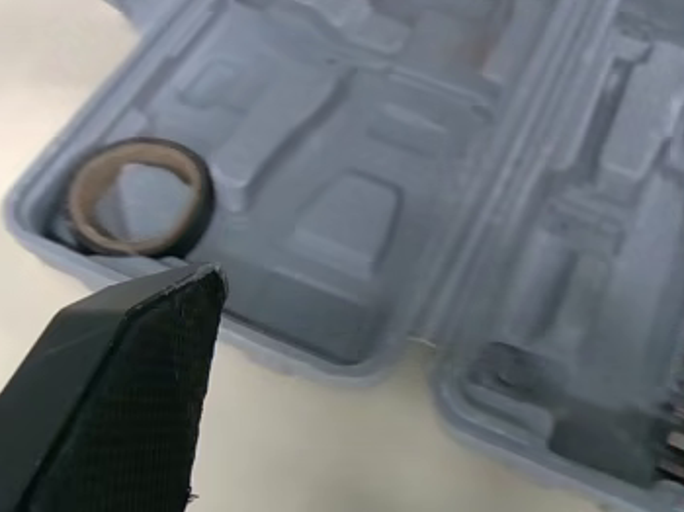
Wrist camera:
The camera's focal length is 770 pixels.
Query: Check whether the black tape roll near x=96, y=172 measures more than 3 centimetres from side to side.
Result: yes
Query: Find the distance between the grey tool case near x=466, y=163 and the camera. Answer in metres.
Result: 0.242 metres
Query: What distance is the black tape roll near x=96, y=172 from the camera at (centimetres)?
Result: 22.9 centimetres
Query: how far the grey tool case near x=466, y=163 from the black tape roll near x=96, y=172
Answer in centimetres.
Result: 11.2 centimetres
